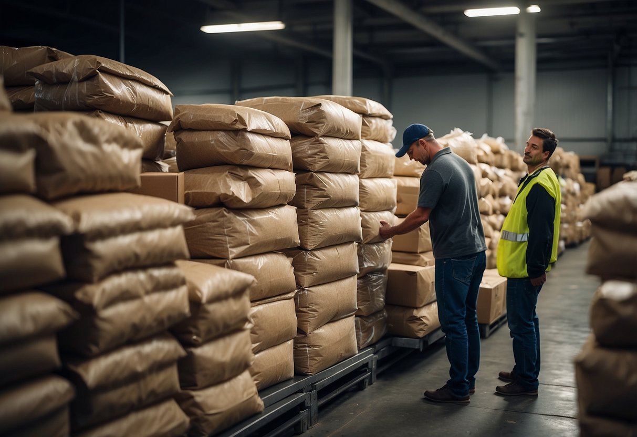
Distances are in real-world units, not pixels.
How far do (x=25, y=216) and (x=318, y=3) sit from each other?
39.7 feet

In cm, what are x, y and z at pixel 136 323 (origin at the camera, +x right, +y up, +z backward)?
(-64, -37, -220)

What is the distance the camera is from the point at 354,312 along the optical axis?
407cm

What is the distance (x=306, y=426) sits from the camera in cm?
345

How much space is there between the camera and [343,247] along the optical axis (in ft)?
12.8

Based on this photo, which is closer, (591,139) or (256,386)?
(256,386)

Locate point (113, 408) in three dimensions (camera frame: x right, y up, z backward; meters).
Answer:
(-0.71, -0.66, -2.15)

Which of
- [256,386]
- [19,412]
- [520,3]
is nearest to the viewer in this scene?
[19,412]

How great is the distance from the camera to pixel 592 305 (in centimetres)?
227

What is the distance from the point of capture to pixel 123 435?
219 centimetres

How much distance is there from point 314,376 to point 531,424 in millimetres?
1277

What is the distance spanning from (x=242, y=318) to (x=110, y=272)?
0.77 meters

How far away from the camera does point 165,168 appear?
11.1 ft

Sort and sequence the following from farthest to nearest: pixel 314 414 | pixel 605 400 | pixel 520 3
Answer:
pixel 520 3 → pixel 314 414 → pixel 605 400

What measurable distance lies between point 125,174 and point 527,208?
8.59ft

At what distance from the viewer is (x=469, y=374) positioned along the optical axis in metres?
4.11

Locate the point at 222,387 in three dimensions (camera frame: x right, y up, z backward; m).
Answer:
(-0.41, -0.72, -2.66)

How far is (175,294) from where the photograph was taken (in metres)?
2.36

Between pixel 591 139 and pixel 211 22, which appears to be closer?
pixel 211 22

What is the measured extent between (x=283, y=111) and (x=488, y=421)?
2172mm

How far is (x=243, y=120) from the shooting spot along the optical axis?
3.08 meters

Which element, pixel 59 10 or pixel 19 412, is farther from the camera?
pixel 59 10

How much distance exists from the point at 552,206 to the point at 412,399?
1515 millimetres
